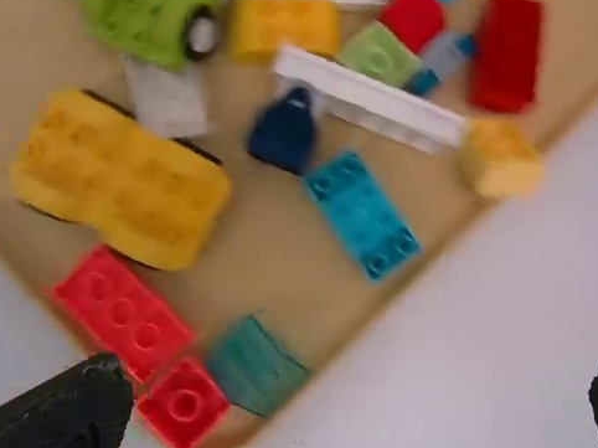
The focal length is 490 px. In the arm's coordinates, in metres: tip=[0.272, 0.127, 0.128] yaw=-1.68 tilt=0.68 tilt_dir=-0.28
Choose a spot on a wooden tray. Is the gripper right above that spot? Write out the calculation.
Wooden tray: pixel (309, 289)
Spot straight below the gripper: (314, 337)
Gap right in the picture ≈ -0.004 m
Gap up in the picture ≈ 0.025 m
Picture right, in the arm's axes = (cos(yaw), sin(yaw)) = (cos(-1.68), sin(-1.68)) = (-0.109, -0.994)
Picture up, in the arm's axes = (-sin(yaw), cos(yaw)) = (0.994, -0.109)
Move = gap right × picture right + gap up × picture up = -0.004 × (-0.109, -0.994) + 0.025 × (0.994, -0.109) = (0.025, 0.001) m
Goal = tip + move = (0.272, 0.127) + (0.025, 0.001) = (0.297, 0.128) m
Distance to move = √(0.025² + 0.001²) = 0.025 m
Lined up (within 0.02 m)? 0.025 ≥ 0.02, so no
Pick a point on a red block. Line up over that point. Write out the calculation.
Red block: pixel (122, 313)
Spot straight below the gripper: (314, 337)
Gap right in the picture ≈ -0.093 m
Gap up in the picture ≈ 0.012 m
Picture right, in the arm's axes = (cos(yaw), sin(yaw)) = (cos(-1.68), sin(-1.68)) = (-0.109, -0.994)
Picture up, in the arm's axes = (-sin(yaw), cos(yaw)) = (0.994, -0.109)
Move = gap right × picture right + gap up × picture up = -0.093 × (-0.109, -0.994) + 0.012 × (0.994, -0.109) = (0.022, 0.091) m
Goal = tip + move = (0.272, 0.127) + (0.022, 0.091) = (0.294, 0.218) m
Distance to move = √(0.022² + 0.091²) = 0.094 m
Lined up already (within 0.02 m)? 0.094 ≥ 0.02, so no
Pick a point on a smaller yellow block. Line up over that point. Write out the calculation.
Smaller yellow block: pixel (281, 26)
Spot straight below the gripper: (314, 337)
Gap right in the picture ≈ -0.023 m
Gap up in the picture ≈ 0.159 m
Picture right, in the arm's axes = (cos(yaw), sin(yaw)) = (cos(-1.68), sin(-1.68)) = (-0.109, -0.994)
Picture up, in the arm's axes = (-sin(yaw), cos(yaw)) = (0.994, -0.109)
Move = gap right × picture right + gap up × picture up = -0.023 × (-0.109, -0.994) + 0.159 × (0.994, -0.109) = (0.161, 0.006) m
Goal = tip + move = (0.272, 0.127) + (0.161, 0.006) = (0.433, 0.133) m
Distance to move = √(0.161² + 0.006²) = 0.161 m
Lined up already (within 0.02 m)? 0.161 ≥ 0.02, so no
